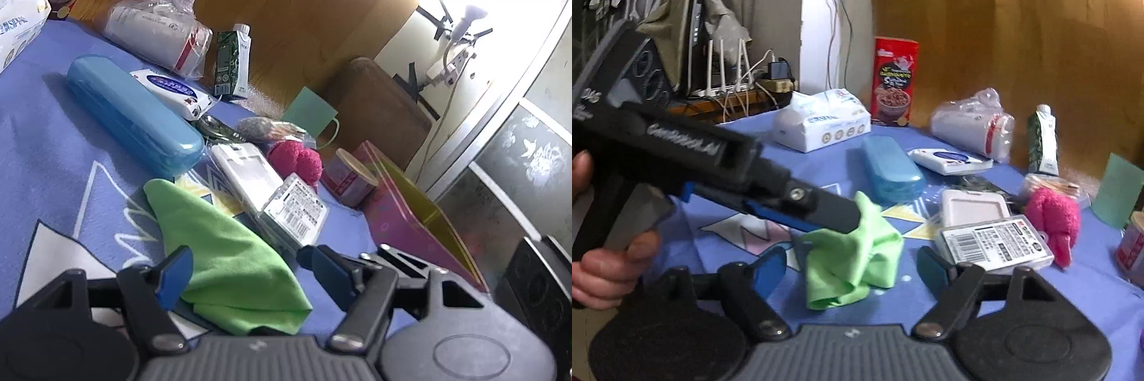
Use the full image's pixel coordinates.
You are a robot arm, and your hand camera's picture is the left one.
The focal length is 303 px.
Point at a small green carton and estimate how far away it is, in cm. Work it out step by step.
Position in the image: (234, 64)
Endpoints: (214, 61), (249, 63)
Span in pixels = √((249 - 214)² + (63 - 61)²) = 35 px
Real span ≈ 5.7 cm
Distance = focal length × real span / span in pixels = 303 × 5.7 / 35 = 49.3 cm
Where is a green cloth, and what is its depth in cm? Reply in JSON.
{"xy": [234, 259], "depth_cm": 15.3}
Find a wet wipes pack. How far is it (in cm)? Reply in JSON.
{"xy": [173, 90], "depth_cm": 29.6}
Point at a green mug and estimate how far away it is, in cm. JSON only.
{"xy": [311, 113], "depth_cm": 51.5}
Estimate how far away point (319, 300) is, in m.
0.21
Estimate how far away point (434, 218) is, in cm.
66.5
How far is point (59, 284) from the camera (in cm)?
7.5
